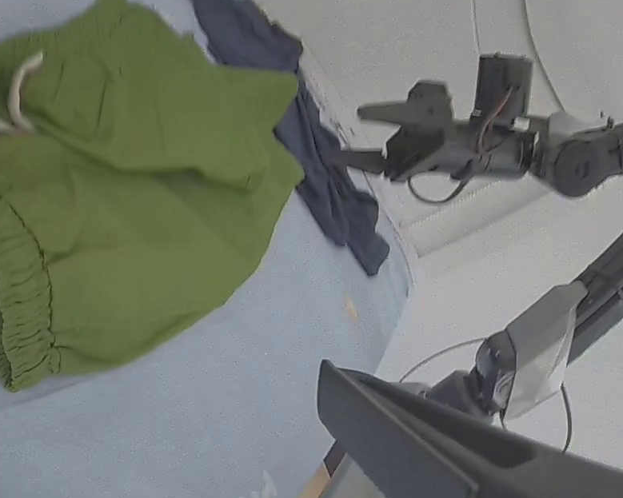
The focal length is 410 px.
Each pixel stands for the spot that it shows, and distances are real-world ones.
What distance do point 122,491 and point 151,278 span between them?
129 millimetres

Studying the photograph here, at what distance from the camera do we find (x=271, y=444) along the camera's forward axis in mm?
348

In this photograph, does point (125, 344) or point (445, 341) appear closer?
point (125, 344)

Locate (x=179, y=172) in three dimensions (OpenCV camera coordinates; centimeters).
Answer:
(-10.7, -6.3, 33.2)

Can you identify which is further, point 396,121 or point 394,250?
point 394,250

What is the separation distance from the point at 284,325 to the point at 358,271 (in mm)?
269

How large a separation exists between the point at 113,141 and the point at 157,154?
3.9 centimetres

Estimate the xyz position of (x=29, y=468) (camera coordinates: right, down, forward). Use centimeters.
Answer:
(-12.9, 12.0, 17.0)

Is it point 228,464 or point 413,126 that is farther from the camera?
point 413,126

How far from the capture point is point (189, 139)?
30.9cm

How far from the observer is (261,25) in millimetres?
897

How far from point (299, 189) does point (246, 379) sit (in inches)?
12.73

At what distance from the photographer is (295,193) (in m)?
0.602

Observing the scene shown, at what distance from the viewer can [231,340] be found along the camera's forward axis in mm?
353

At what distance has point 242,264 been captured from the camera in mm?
348

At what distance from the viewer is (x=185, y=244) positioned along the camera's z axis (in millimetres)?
273

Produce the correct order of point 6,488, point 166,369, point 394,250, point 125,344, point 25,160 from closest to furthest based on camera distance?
point 6,488 < point 25,160 < point 125,344 < point 166,369 < point 394,250

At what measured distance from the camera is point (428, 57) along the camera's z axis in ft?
2.980

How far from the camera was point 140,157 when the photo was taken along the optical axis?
0.273 meters

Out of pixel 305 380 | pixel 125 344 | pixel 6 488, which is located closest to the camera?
pixel 6 488

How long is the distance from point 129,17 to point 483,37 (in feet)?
2.724

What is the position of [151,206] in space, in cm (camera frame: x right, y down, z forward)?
(-10.7, -2.8, 27.1)
